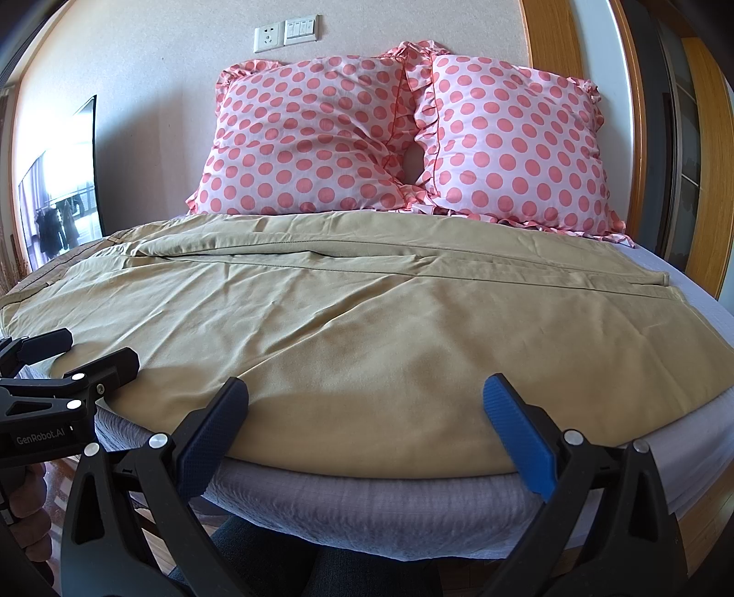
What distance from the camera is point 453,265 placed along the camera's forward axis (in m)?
0.234

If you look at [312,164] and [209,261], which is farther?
[312,164]

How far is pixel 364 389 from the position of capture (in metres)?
0.118

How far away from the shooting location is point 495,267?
0.764 feet

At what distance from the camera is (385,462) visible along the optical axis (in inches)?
3.38

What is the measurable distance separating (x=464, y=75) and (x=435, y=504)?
0.603 meters

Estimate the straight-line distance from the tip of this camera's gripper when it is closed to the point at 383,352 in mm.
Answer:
17

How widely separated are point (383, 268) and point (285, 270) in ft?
0.279

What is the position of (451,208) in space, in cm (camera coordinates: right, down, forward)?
(14.1, -15.2, 44.0)

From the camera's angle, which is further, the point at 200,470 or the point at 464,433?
the point at 464,433

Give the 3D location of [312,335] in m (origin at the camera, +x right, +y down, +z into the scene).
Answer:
(-0.030, 0.020, 0.153)

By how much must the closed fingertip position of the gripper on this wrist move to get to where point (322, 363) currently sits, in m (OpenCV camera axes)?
(-0.022, -0.005, 0.005)

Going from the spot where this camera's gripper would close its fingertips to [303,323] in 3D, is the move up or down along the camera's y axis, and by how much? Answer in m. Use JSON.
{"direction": "up", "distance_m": 0.022}

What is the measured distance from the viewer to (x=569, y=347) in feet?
0.449

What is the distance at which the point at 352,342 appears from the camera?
148mm

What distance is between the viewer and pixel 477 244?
27.9 centimetres

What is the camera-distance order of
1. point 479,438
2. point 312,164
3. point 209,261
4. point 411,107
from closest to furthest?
point 479,438 → point 209,261 → point 312,164 → point 411,107

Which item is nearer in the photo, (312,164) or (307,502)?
(307,502)

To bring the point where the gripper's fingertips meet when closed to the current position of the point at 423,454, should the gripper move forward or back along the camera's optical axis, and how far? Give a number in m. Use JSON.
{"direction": "back", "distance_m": 0.042}

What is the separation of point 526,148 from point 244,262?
17.87 inches

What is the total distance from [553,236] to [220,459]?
17.06 inches

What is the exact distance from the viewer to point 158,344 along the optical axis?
143mm

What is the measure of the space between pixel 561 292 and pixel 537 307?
0.046 m

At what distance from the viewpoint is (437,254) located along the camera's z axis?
25.1 cm

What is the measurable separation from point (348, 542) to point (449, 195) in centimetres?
46.8

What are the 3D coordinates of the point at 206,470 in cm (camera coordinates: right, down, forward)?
(-4.9, 5.3, 6.5)

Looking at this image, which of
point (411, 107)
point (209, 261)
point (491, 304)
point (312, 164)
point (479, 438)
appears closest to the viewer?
point (479, 438)
